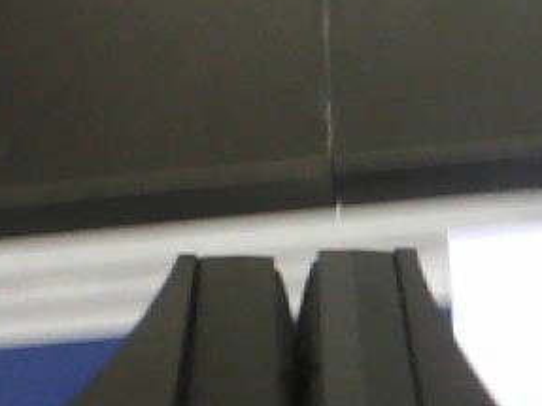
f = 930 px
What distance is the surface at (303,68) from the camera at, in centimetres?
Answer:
About 37.7 cm.
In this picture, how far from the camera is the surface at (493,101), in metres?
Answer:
About 0.345 m.
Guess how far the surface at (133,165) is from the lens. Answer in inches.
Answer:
About 13.8 in.
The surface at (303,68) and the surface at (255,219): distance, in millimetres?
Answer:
About 68 mm.
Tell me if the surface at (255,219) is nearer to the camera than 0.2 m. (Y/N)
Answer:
N.
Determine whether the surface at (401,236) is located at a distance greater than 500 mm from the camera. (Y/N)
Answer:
N.
